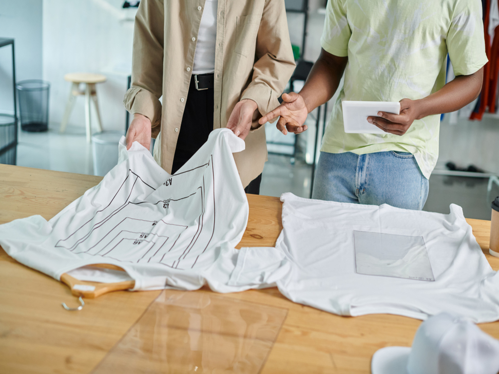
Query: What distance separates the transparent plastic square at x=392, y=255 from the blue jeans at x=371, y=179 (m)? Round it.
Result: 0.4
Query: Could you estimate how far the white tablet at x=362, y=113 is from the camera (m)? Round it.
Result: 1.8
